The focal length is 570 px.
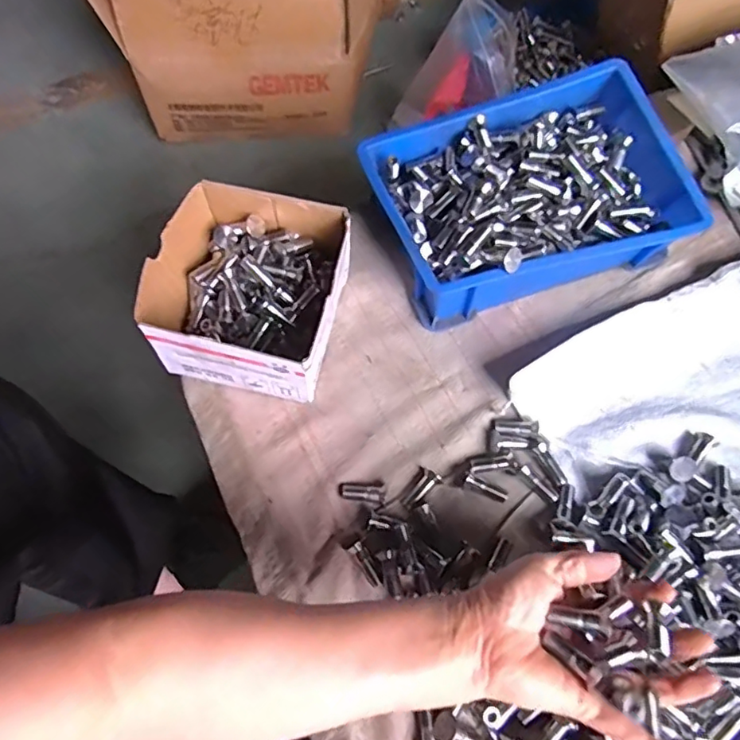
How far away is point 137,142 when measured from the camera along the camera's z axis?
102.8cm

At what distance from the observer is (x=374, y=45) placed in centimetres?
110.7

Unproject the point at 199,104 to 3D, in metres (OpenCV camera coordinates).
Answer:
(-0.287, -0.447, 0.953)

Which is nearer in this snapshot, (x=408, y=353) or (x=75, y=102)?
(x=408, y=353)

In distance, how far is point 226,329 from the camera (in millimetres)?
470

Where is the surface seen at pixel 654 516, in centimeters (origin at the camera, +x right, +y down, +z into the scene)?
(21.4, 11.0, 42.6)

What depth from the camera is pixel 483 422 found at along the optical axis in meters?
0.47

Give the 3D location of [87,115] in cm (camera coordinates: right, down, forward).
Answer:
(-53.6, -48.3, 107.6)

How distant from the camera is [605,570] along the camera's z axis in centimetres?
35.4

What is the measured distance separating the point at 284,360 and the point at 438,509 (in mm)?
163

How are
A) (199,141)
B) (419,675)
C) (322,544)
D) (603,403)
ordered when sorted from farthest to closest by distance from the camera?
1. (199,141)
2. (603,403)
3. (322,544)
4. (419,675)

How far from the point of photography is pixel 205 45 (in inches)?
33.74

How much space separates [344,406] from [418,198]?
192mm

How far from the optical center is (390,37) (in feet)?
3.73

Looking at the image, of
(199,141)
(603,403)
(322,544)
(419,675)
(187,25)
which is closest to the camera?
(419,675)

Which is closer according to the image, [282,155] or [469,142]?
[469,142]

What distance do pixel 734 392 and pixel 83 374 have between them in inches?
33.64

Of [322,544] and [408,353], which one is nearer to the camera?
[322,544]

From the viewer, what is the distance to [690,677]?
1.048 ft

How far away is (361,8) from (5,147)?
0.70 metres

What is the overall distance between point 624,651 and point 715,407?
245 millimetres

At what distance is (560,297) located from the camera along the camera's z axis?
530mm

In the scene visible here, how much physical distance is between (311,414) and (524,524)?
19.1cm
